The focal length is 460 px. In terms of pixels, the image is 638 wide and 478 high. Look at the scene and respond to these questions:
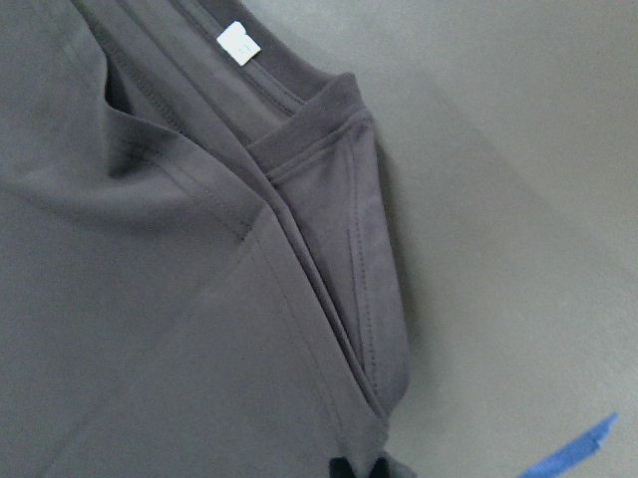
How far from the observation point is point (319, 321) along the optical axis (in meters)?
0.197

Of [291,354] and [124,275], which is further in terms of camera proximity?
[124,275]

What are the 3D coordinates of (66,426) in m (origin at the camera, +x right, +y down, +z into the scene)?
(-0.137, 0.102, 0.248)

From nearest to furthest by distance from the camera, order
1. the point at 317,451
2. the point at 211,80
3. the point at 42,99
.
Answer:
1. the point at 317,451
2. the point at 211,80
3. the point at 42,99

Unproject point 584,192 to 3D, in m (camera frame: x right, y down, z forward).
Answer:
(0.114, -0.019, 0.199)

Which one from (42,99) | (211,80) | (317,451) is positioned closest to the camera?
(317,451)

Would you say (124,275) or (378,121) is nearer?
(378,121)

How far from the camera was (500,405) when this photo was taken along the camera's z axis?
0.700 ft

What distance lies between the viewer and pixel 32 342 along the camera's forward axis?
250mm

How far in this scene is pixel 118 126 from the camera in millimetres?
222

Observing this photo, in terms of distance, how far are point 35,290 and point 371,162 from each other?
7.54 inches

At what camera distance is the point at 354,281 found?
7.74 inches

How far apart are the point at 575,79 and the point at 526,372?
131 mm

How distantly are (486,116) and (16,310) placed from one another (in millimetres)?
262

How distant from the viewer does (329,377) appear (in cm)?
18.9

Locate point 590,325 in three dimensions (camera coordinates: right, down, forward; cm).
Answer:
(11.9, 3.9, 20.3)

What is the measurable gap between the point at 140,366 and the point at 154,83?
0.464 feet

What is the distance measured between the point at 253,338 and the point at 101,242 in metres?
0.094

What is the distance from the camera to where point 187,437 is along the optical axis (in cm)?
22.6

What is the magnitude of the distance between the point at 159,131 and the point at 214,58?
0.044 metres

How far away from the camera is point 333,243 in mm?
203

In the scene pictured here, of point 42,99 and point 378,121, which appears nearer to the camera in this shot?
point 378,121

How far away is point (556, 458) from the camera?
211mm
